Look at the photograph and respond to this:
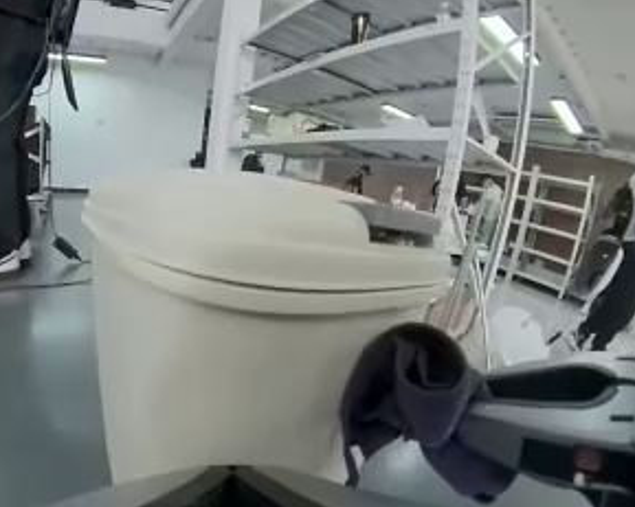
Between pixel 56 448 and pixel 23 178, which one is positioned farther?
pixel 23 178

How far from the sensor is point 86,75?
4.174 m

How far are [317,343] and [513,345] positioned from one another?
62.43 inches

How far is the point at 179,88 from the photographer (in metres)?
5.181

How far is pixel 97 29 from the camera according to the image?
3485mm

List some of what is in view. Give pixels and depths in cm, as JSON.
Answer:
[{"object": "bin", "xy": [253, 319], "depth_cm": 12.2}, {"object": "cloth", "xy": [422, 404], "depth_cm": 16.0}]

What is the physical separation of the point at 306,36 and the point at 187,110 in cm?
388.7

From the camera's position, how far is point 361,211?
5.84 inches

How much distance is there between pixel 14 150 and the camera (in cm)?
84.0

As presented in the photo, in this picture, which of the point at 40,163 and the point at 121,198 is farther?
the point at 40,163

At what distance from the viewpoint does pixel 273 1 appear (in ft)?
10.122

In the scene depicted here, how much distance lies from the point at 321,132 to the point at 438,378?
170.3 centimetres

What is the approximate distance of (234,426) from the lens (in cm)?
13.5

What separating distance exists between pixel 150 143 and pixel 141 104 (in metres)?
0.686

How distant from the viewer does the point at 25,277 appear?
937 mm

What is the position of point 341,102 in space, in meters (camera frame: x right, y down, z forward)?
(0.212, -1.135, 2.491)

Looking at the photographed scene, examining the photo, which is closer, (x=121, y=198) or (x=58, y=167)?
(x=121, y=198)

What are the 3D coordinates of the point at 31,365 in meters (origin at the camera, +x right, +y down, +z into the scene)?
(-0.598, 0.230, 0.507)
